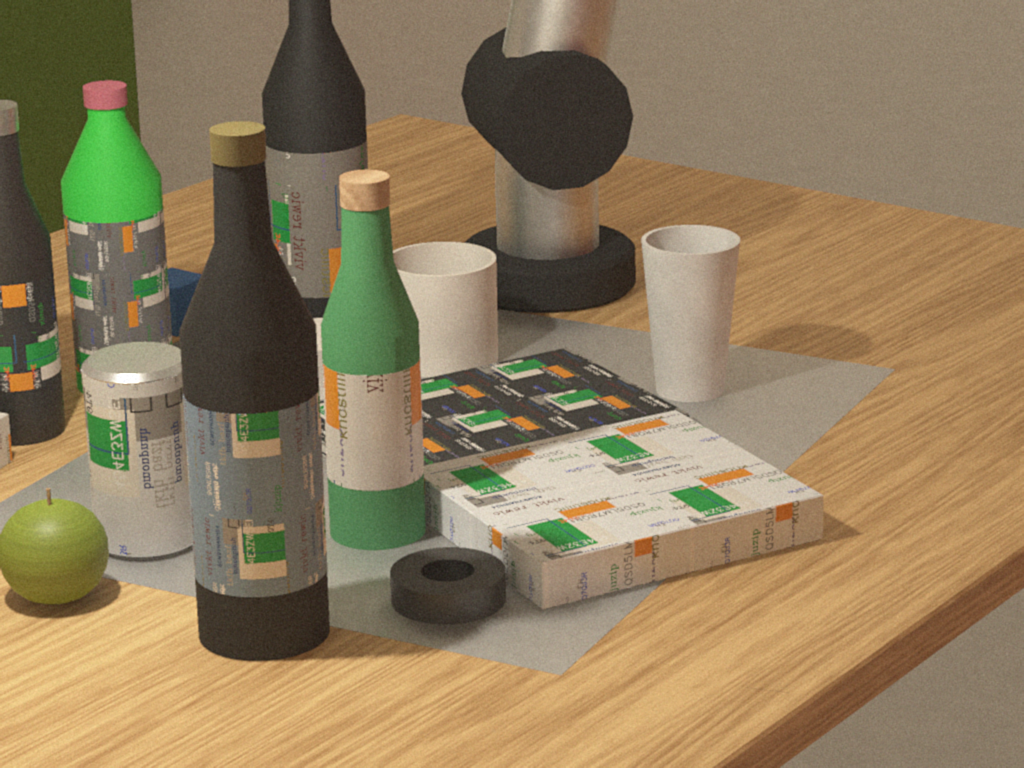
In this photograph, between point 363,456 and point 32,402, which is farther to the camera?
point 32,402

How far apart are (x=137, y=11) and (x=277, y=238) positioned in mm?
4136

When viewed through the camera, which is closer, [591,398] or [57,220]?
[591,398]

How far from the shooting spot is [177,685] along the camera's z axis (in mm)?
1538

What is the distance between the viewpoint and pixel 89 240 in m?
1.923

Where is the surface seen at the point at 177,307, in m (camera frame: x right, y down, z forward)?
(-0.252, -0.058, 2.079)

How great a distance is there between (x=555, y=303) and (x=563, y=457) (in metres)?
0.368

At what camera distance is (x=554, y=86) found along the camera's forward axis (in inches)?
81.37

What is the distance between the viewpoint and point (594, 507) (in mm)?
1686

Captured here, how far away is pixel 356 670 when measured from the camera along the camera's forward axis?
5.092ft

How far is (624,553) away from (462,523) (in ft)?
0.376

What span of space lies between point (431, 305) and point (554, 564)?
40.2cm

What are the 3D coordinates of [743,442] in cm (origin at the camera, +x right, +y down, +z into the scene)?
(15.6, 3.9, 186.4)

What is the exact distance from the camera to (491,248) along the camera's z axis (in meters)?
2.162

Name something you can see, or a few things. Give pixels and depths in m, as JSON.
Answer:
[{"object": "cup", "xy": [690, 307], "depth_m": 1.905}, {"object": "can", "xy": [138, 449], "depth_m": 1.669}]

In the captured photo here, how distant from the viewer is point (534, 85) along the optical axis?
81.20 inches

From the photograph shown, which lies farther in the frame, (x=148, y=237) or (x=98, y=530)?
(x=148, y=237)

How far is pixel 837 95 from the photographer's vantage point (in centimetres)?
527.6
